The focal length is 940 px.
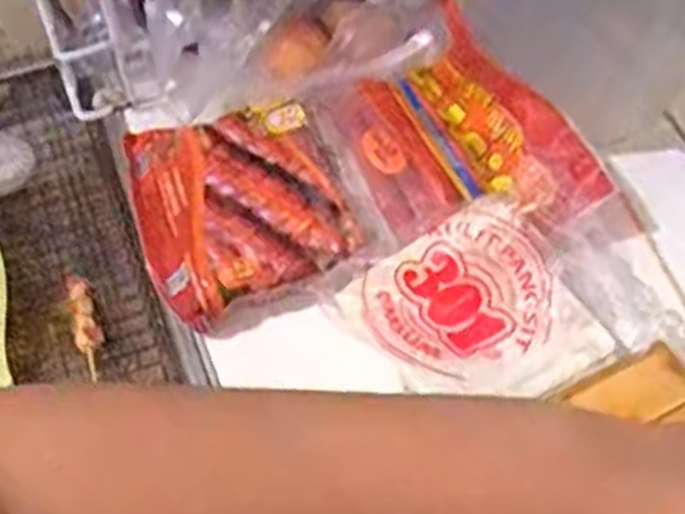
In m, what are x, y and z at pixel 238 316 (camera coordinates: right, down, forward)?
(-0.055, 0.032, 0.492)

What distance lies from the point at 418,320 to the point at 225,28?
21.6 centimetres

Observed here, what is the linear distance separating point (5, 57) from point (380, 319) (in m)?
0.555

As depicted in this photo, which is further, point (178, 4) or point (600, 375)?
point (178, 4)

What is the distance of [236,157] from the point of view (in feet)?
1.723

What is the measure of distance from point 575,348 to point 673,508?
5.68 inches

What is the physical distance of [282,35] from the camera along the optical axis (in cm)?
55.0

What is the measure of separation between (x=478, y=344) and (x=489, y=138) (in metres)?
0.136

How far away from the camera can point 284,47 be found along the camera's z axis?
1.825 feet

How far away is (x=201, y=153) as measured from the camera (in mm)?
525

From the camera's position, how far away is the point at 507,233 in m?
0.460

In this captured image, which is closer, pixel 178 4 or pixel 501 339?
pixel 501 339

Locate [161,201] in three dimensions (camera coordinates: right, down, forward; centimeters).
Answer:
(-10.1, -3.1, 51.9)

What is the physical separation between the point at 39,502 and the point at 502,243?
27.5 cm

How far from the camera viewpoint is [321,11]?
1.832 feet

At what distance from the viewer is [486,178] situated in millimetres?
537

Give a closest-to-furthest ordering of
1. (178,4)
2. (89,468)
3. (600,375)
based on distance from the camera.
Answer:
(89,468), (600,375), (178,4)

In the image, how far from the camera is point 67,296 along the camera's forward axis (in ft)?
2.423

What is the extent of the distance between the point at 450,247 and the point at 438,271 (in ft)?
0.043

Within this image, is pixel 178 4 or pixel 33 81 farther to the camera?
pixel 33 81

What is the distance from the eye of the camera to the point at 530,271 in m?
0.461

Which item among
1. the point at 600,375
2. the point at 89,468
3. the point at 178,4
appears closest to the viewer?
the point at 89,468

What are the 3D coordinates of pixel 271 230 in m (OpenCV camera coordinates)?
(-0.038, -0.014, 0.496)
